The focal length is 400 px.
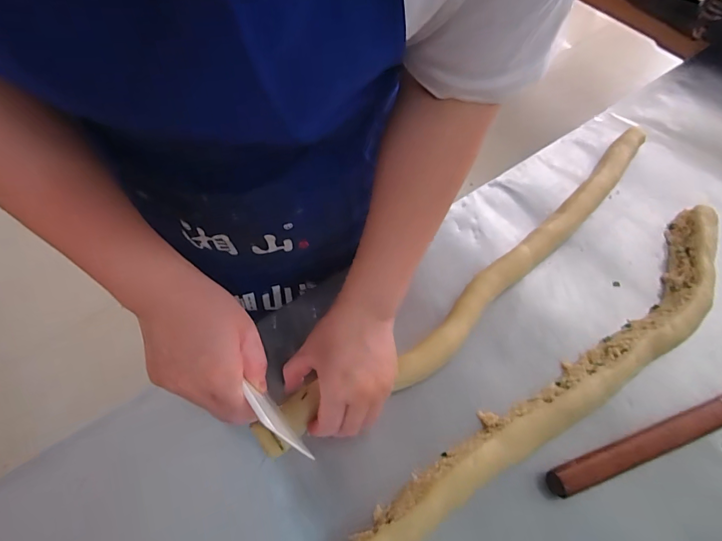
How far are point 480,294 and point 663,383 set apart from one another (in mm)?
220

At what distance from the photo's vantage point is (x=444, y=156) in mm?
336

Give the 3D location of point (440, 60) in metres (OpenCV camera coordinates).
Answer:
(0.054, -0.144, 0.283)

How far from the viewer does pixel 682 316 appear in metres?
0.434

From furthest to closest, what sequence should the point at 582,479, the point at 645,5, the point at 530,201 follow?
the point at 645,5 → the point at 530,201 → the point at 582,479

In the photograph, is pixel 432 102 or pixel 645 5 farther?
pixel 645 5

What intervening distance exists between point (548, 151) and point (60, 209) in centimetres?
62.2

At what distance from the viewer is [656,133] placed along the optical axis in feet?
2.146

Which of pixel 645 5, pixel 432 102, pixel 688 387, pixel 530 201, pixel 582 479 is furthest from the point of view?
pixel 645 5

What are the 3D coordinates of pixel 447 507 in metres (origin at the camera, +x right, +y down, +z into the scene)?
(0.074, 0.203, 0.332)

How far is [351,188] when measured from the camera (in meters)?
0.400

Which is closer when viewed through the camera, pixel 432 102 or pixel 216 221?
pixel 432 102

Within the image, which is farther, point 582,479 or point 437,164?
point 582,479

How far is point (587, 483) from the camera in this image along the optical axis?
372mm

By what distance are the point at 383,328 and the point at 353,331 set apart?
28 millimetres

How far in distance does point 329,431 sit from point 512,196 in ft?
1.359

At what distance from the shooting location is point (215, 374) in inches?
11.08

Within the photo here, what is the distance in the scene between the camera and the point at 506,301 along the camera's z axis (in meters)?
0.487

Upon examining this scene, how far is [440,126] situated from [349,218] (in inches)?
5.70

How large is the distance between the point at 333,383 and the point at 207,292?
5.06 inches

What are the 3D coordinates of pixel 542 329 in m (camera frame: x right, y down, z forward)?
(0.212, 0.071, 0.468)

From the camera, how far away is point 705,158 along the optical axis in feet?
2.060

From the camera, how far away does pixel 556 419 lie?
387 millimetres
